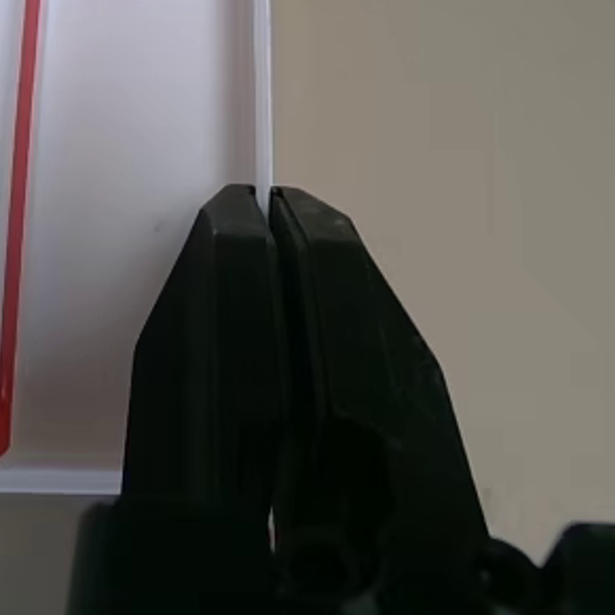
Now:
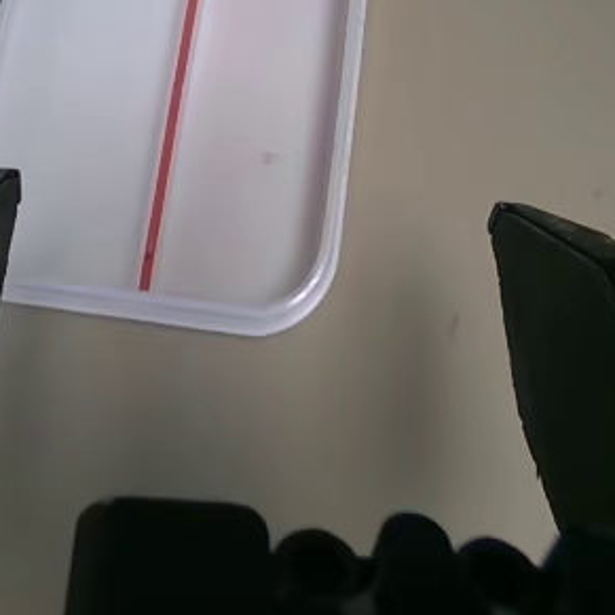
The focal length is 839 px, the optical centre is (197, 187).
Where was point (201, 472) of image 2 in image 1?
out of view
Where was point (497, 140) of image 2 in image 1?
[468, 174]
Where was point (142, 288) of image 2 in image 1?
out of view
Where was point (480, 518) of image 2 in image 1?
out of view
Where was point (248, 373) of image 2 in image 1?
hidden
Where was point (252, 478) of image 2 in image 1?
out of view
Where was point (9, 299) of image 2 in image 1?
out of view
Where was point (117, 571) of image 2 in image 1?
on the gripper
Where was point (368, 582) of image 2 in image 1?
on the gripper
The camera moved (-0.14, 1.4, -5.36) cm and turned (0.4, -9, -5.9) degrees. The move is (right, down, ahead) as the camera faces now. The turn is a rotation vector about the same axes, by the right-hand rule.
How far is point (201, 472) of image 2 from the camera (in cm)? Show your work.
Match in image 1: out of view, so can't triangulate
Estimated depth ~ 16.1 cm
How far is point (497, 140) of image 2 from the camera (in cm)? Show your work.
Match in image 1: (468, 174)
Lens distortion: small
Corrected for the turn = (468, 174) rotated by (-0.4, 9, 5.9) degrees = (622, 216)
Parallax in x = 622 - 497 = 125 px
Pixels from centre = 622 - 197 = 425 px
Depth = (focal length * move right - pixels from centre * move ahead) / parallax = (839 * (-0.14) - 425 * (-5.36)) / 125 = (-117.46 - (-2278)) / 125 = 2160.54 / 125 = 17.3 cm
